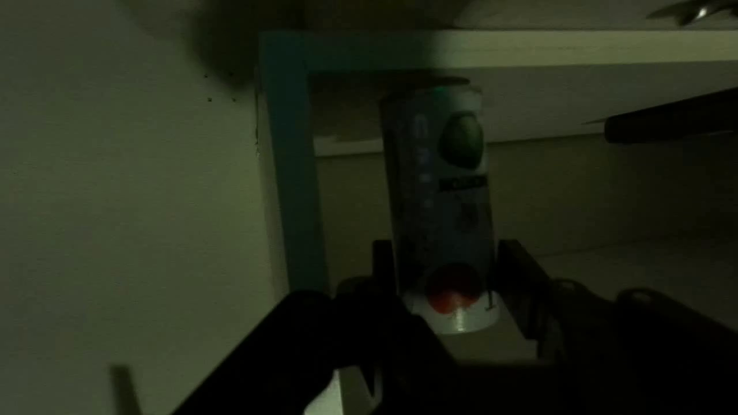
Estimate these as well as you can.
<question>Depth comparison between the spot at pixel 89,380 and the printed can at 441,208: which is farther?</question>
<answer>the spot at pixel 89,380</answer>
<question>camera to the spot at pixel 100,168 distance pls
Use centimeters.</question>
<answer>47 centimeters</answer>
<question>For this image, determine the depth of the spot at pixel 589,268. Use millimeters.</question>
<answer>628 millimeters</answer>
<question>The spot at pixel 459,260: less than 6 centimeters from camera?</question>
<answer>no</answer>
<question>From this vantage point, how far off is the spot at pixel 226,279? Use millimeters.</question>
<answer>517 millimeters</answer>
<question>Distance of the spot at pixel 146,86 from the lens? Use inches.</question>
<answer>18 inches</answer>
